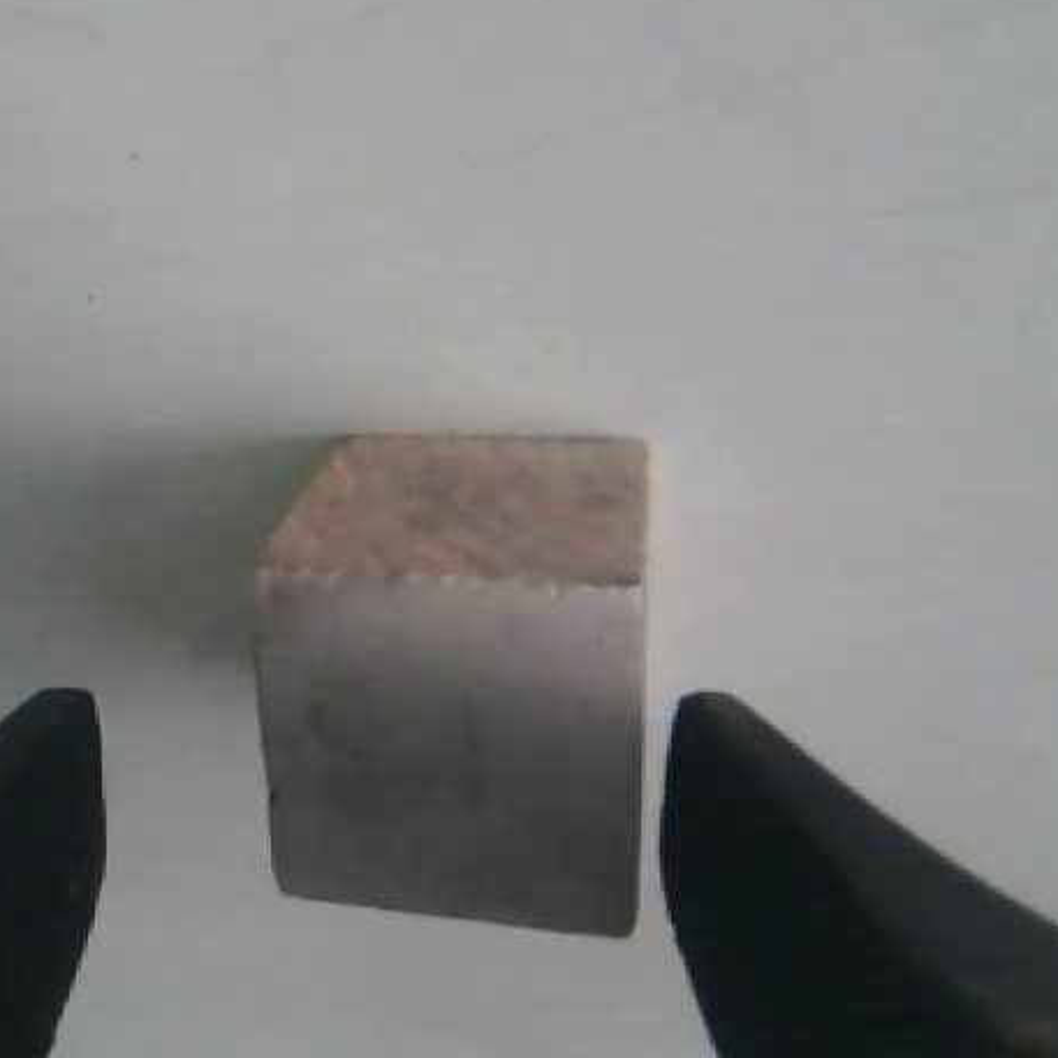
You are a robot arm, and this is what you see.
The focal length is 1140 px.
**Question:** For my lab report, what is the width of the largest cube?
**Answer:** 38 millimetres

**Question:** How long is the largest cube, measured along its longest visible side?
**Answer:** 55 millimetres

**Question:** Along the viewing direction, how far away is the largest cube?
**Answer:** 109 millimetres

